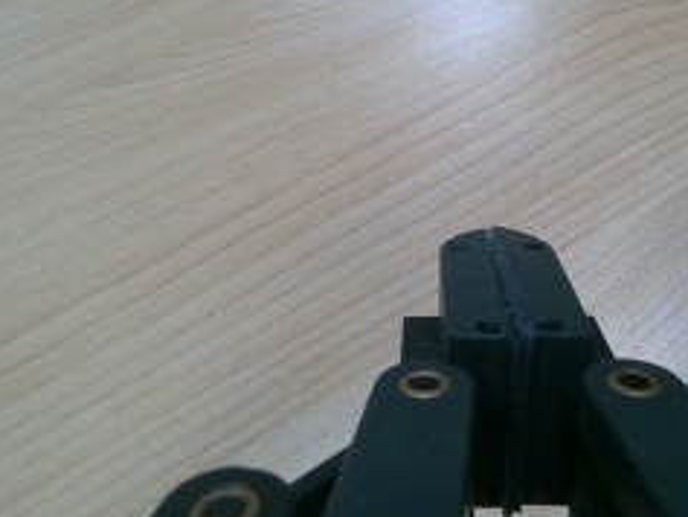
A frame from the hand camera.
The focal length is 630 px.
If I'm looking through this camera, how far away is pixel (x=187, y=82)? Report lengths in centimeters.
Its depth is about 26.9 centimeters.
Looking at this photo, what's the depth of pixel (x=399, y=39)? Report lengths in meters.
I'd estimate 0.261 meters.
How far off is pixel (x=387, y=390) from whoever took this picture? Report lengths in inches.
Close to 2.9 inches.
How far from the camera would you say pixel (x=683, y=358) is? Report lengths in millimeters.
162 millimeters or so.
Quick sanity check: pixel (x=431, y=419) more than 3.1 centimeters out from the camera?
Yes
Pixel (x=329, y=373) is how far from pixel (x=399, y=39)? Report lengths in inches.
~5.9 inches
